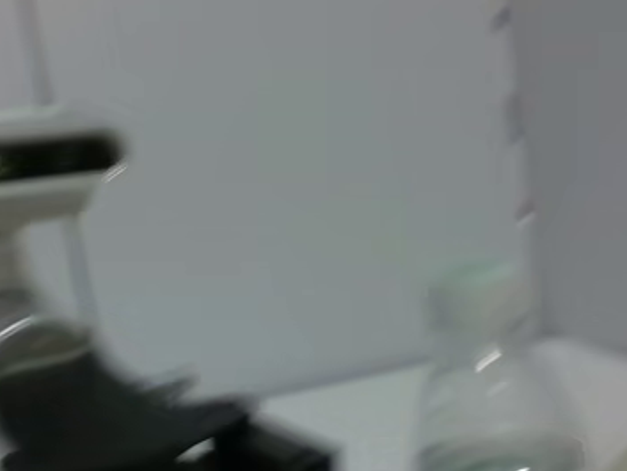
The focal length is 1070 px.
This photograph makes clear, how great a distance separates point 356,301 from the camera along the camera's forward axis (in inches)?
36.33

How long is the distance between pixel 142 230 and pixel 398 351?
0.25 meters

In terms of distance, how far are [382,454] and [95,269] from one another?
0.874 ft

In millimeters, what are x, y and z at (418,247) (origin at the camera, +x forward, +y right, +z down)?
(942, 91, 11)

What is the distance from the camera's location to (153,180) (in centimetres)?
84.3

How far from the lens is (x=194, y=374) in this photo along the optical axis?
2.848 feet

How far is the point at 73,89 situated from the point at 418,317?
35.5 centimetres

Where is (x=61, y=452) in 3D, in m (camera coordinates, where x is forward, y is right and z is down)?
(0.382, -0.091, 0.078)

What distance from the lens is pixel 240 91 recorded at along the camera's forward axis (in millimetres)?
866

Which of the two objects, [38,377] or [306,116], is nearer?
[38,377]

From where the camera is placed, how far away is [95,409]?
15.87 inches

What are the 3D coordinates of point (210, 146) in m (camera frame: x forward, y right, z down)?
(0.860, -0.083, -0.071)

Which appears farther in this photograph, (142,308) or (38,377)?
(142,308)

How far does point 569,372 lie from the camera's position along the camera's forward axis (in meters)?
0.88

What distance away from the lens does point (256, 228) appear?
2.895ft

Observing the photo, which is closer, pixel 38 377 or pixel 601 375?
pixel 38 377

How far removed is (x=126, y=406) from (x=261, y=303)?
1.592 feet

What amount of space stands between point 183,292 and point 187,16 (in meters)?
0.22

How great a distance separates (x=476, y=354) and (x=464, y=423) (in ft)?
0.08

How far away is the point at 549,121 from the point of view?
0.91 metres

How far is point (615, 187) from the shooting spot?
0.85m
